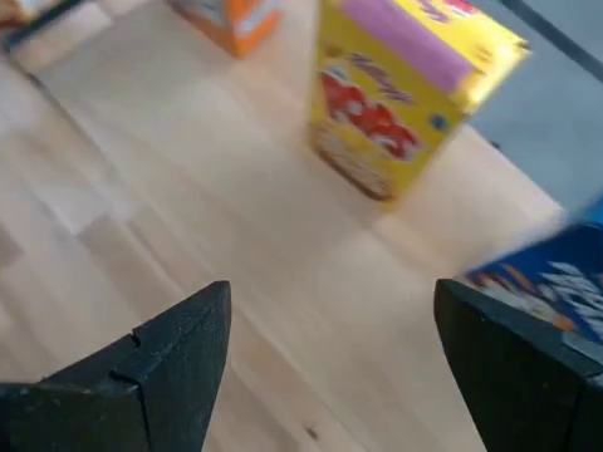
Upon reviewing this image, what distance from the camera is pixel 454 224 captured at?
0.850 ft

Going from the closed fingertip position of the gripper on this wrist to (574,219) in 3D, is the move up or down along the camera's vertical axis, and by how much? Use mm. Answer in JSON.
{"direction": "up", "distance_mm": 21}

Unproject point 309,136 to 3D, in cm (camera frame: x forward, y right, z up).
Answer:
(25.5, 0.5, 5.6)

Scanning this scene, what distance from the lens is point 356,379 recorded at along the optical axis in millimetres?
231

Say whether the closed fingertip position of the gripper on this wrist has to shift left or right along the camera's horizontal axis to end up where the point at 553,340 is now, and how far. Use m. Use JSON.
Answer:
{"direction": "right", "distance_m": 0.033}

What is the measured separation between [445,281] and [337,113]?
0.425 ft

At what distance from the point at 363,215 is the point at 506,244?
9.2 cm

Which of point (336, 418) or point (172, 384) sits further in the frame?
point (336, 418)

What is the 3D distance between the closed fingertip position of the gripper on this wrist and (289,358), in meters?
0.137

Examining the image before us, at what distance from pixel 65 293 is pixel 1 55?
284 mm

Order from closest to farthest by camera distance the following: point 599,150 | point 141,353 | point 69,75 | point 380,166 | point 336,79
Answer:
point 141,353 → point 336,79 → point 380,166 → point 69,75 → point 599,150

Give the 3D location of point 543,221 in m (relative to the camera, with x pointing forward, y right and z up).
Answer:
(0.263, 0.156, 0.003)

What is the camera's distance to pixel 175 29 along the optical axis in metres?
0.290

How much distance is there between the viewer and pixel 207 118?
272 millimetres

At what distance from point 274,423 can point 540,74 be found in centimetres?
163.5

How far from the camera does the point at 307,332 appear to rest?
0.237m

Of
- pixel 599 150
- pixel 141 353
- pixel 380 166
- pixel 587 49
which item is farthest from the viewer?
pixel 587 49

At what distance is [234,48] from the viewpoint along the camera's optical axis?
275 mm

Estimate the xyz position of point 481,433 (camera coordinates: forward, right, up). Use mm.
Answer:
(85, 38, -43)

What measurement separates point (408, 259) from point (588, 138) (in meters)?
1.554

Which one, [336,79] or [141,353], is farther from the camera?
[336,79]

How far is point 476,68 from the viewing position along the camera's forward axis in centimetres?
14.1

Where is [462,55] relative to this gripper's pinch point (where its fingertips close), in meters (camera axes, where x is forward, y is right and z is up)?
(0.033, 0.046, 0.078)

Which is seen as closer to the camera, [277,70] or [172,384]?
[172,384]

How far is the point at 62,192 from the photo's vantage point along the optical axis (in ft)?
1.331

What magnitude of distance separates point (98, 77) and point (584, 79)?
69.57 inches

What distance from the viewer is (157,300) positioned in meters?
0.381
